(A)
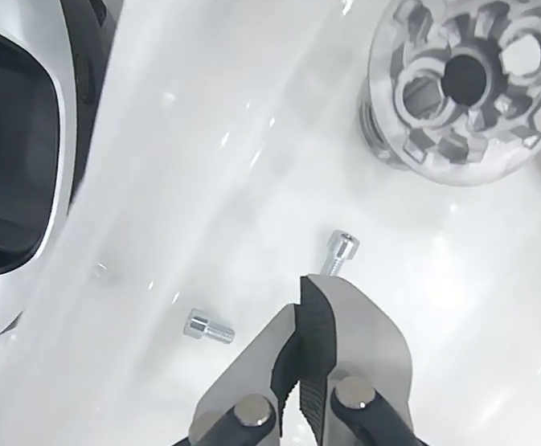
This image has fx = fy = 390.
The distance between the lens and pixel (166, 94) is 0.163 meters.
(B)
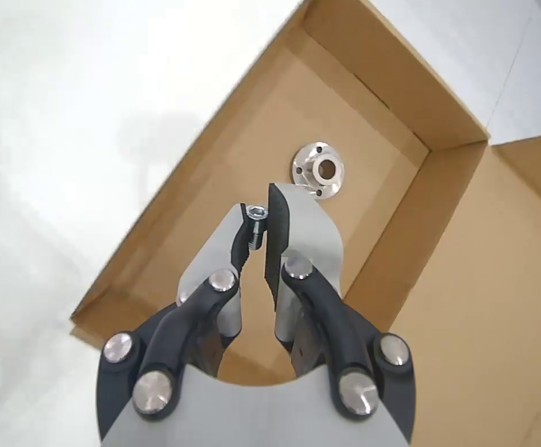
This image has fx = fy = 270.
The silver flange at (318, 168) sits 0.251 meters from the camera.
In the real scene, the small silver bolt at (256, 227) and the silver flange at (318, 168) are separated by 0.153 meters, point to point.
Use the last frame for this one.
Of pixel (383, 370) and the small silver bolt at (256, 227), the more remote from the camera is the small silver bolt at (256, 227).
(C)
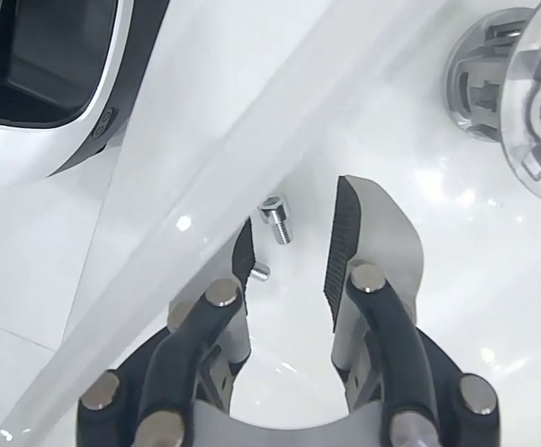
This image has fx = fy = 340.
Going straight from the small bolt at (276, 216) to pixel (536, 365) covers 0.162 meters.
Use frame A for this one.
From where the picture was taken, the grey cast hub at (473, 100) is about 0.100 meters away.
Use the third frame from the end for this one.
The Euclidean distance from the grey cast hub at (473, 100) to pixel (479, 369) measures 0.136 meters.
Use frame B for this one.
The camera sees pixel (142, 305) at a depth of 0.237 meters.
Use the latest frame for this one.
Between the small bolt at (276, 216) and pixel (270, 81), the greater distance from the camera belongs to the small bolt at (276, 216).
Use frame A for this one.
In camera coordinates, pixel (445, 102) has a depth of 0.101 meters.
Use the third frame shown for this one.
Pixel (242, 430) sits 0.064 meters from the camera.
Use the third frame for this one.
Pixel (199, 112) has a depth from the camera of 0.129 meters.
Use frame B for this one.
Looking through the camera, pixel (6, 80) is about 0.190 meters away.
